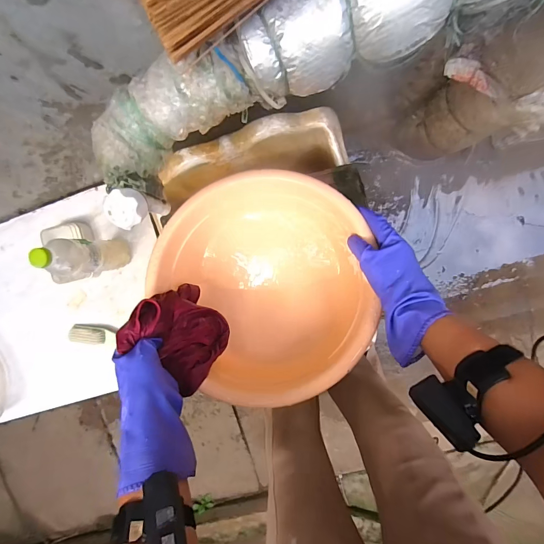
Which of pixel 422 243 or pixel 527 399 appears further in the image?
pixel 422 243

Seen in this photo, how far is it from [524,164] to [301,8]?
3.504 ft

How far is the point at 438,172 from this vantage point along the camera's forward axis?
3.323 ft

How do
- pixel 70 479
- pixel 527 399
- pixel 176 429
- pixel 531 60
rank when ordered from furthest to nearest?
pixel 70 479 > pixel 531 60 > pixel 176 429 > pixel 527 399

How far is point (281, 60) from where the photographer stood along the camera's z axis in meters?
0.304

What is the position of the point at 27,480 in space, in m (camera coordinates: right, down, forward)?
(-0.978, 0.832, 1.279)

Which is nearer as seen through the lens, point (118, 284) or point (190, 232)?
point (190, 232)

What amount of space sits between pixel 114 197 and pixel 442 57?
2.198 ft

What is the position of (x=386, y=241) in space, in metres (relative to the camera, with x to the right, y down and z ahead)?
(0.155, -0.040, 0.451)

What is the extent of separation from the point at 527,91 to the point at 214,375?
66.8 cm

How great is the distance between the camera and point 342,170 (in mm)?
619

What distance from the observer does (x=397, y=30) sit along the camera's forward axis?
288 millimetres

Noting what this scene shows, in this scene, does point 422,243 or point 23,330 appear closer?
point 23,330

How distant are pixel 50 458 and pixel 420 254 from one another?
1579 mm

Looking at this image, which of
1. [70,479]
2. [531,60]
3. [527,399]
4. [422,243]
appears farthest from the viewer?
[70,479]

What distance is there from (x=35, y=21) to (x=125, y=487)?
44.1 centimetres

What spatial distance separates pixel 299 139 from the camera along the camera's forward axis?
24.67 inches

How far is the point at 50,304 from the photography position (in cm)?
76.2

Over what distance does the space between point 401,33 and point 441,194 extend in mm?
843

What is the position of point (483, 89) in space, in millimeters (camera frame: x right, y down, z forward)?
(381, -328, 612)

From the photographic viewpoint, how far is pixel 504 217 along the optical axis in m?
1.020

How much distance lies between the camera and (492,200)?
1.020 meters

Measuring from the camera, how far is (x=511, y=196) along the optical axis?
1.009 m
